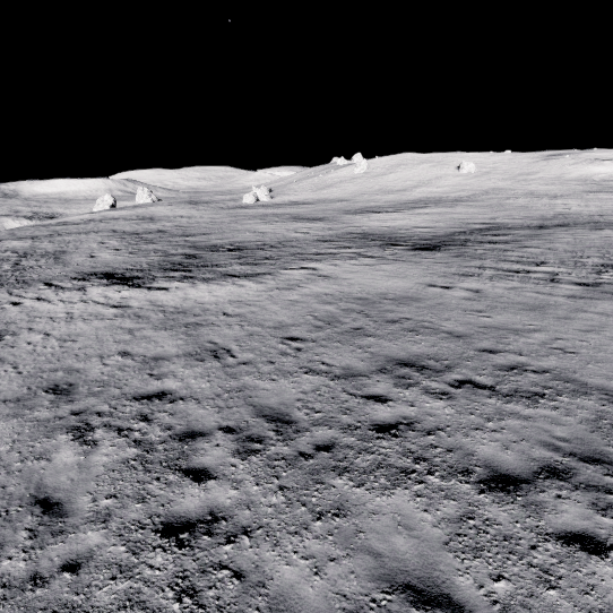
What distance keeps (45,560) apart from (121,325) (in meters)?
9.63

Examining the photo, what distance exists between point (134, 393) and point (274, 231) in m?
30.1

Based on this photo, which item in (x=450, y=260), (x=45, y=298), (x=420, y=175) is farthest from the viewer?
(x=420, y=175)

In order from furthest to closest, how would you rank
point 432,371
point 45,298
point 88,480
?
point 45,298
point 432,371
point 88,480

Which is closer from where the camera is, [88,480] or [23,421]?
[88,480]

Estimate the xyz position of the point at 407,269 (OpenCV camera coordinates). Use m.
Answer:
(5.47, -2.04, 19.65)

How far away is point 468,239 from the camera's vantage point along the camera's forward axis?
27.7 m

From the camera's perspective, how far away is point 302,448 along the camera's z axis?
7.02 metres

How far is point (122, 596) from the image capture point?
4.66 m

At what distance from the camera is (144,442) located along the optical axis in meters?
7.35

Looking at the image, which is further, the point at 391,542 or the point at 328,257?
the point at 328,257

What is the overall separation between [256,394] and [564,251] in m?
22.0

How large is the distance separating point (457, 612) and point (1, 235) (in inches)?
2224

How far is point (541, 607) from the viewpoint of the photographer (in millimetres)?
4387

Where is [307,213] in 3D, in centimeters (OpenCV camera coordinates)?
(4, -1361, 5178)

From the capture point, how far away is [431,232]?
31.7 metres

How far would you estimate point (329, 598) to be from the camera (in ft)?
14.9

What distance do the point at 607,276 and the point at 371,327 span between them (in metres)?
12.5

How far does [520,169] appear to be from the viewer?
69354mm

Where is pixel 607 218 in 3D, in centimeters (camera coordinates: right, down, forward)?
(2831, -833, 3417)

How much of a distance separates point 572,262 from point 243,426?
19934 millimetres

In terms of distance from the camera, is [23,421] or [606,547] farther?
[23,421]

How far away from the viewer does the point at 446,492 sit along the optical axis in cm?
594
